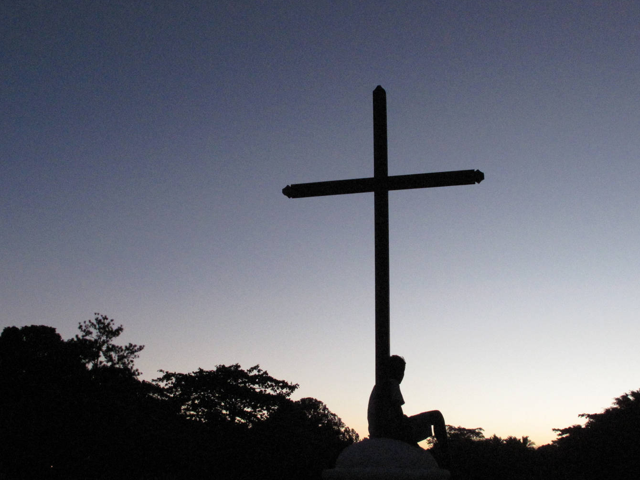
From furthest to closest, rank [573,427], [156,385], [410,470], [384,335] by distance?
[156,385] > [573,427] > [384,335] > [410,470]

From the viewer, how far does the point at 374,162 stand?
6407mm

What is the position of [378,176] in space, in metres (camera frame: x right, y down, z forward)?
(0.63, -0.68, 6.31)

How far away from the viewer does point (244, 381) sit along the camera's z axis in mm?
48006

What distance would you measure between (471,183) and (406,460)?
3.20 metres

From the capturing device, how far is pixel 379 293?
5682 millimetres

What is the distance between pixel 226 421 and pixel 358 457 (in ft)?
147

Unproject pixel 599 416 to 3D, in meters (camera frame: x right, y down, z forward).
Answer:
(19.35, 12.23, 39.88)

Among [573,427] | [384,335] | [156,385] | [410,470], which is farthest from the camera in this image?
[156,385]

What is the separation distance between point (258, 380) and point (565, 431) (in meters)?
23.7

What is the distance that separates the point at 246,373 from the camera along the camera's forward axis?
48473 millimetres

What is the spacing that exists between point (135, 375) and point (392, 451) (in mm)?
40038

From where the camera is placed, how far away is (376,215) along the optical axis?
6149mm

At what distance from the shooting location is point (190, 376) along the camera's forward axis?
4885 centimetres

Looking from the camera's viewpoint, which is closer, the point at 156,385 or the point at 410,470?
the point at 410,470

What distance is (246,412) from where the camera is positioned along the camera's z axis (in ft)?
155

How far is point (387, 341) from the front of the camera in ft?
17.8

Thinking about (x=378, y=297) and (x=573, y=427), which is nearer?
(x=378, y=297)

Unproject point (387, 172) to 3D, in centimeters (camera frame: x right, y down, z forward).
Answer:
(73, -73, 635)

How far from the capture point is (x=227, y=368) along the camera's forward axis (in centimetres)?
4871

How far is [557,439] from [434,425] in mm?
43365

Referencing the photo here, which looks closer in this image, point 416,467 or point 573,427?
point 416,467

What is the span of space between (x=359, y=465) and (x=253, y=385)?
45447 mm
